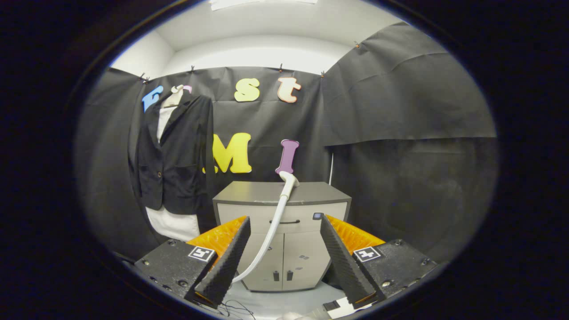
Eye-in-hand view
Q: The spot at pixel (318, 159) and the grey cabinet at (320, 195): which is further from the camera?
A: the spot at pixel (318, 159)
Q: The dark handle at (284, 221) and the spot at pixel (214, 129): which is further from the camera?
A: the spot at pixel (214, 129)
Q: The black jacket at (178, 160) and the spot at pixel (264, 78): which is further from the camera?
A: the spot at pixel (264, 78)
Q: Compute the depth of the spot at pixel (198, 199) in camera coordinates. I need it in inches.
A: 19.0 in
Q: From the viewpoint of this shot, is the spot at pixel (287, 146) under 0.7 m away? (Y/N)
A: N
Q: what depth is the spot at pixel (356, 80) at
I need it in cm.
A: 57.1 cm
